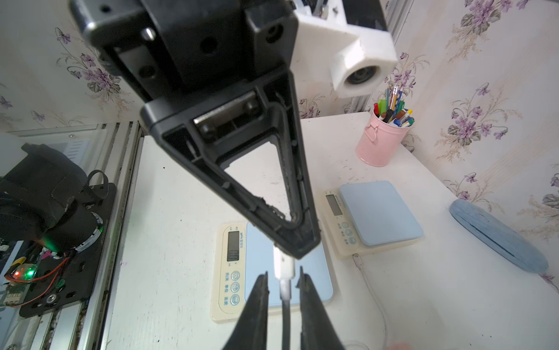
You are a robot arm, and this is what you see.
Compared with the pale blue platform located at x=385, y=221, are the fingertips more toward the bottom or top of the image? Bottom.
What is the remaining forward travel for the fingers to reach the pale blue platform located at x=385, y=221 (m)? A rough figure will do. ~0.23 metres.
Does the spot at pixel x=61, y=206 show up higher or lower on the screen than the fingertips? Higher.
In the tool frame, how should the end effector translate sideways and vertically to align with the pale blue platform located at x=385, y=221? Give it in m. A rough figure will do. 0.19 metres to the right, then 0.15 metres down.
